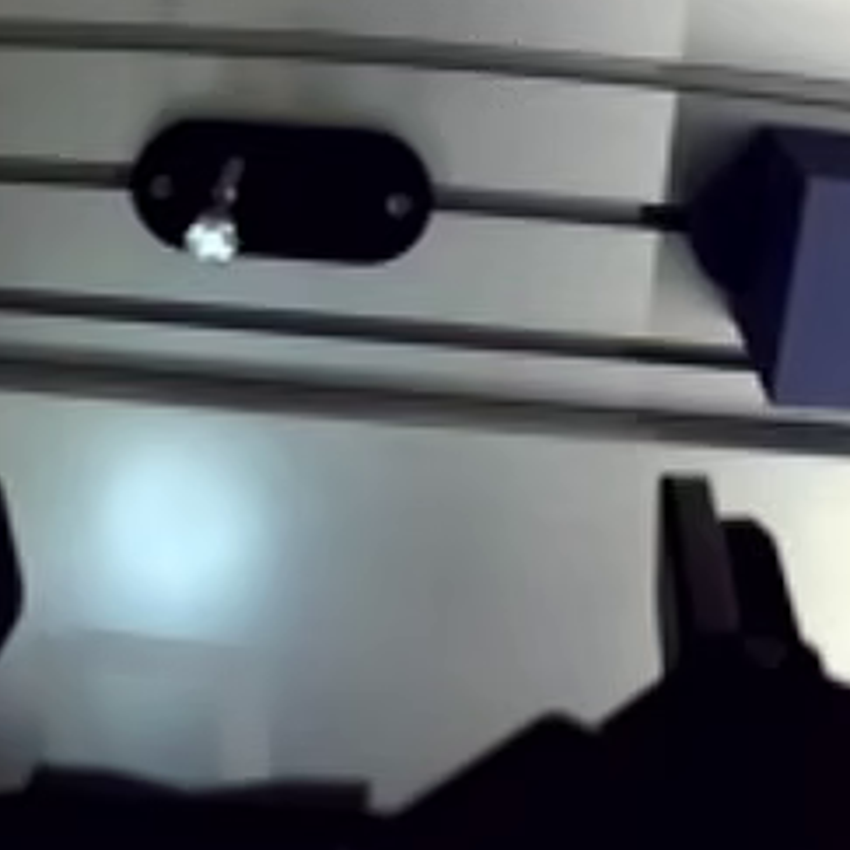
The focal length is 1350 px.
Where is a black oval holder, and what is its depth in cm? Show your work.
Position in the image: (330, 187)
Edge pixels: (130, 181), (430, 201)
Size in pixels = sqrt((430 - 130)**2 + (201 - 181)**2) = 301 px
Physical size ~ 10.4 cm
Distance = focal length * physical size / size in pixels = 1350 * 10.4 / 301 = 46.6 cm
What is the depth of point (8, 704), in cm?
52.0
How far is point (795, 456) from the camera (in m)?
0.489
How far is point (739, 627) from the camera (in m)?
0.131
